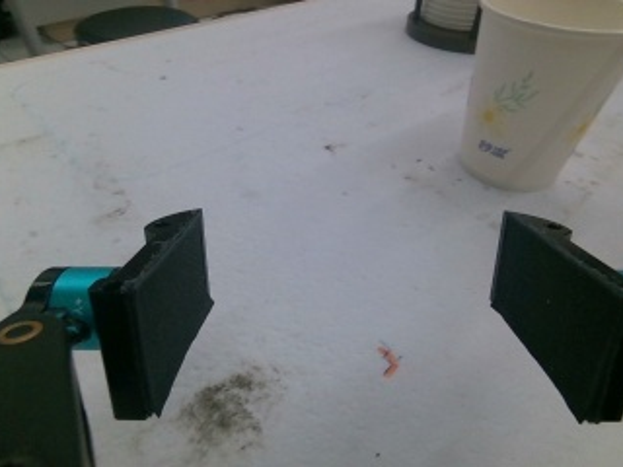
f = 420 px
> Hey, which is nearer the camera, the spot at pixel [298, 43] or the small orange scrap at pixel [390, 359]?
the small orange scrap at pixel [390, 359]
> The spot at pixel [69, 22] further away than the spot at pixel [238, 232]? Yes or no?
yes
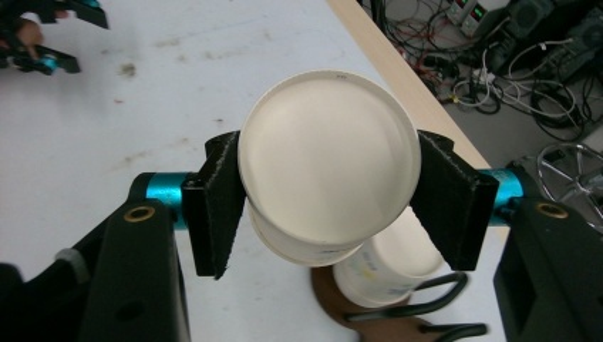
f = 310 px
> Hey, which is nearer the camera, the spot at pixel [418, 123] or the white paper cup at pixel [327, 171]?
the white paper cup at pixel [327, 171]
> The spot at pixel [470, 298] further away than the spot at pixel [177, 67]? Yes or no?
no
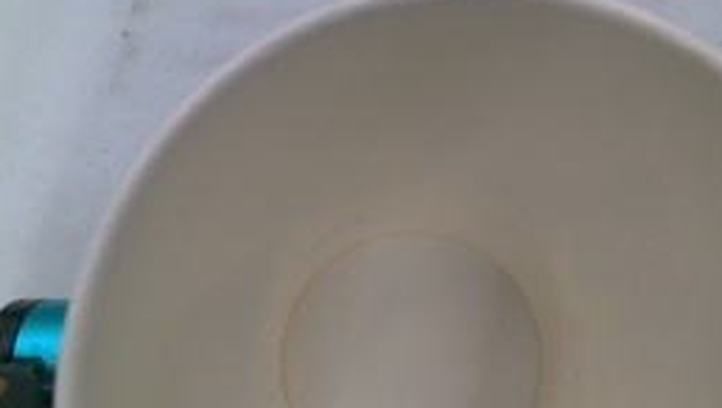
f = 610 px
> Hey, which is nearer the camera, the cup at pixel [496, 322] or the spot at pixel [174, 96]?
the cup at pixel [496, 322]
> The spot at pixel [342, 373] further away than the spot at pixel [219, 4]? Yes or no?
no
